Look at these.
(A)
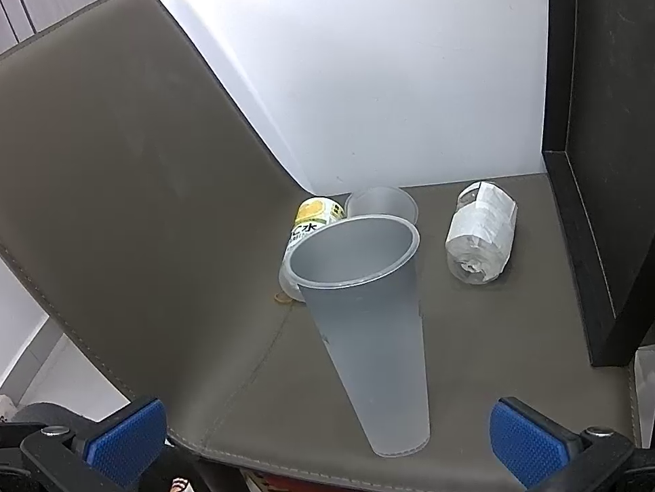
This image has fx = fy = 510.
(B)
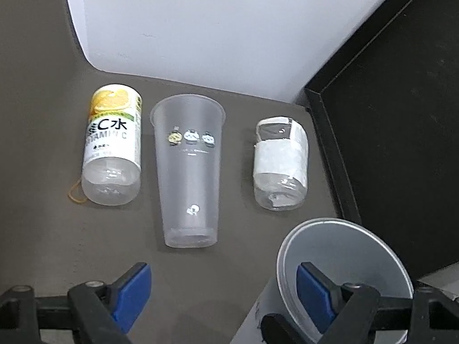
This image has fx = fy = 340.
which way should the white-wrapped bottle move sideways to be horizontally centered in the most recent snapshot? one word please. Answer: right
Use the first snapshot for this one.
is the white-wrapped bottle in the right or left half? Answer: right
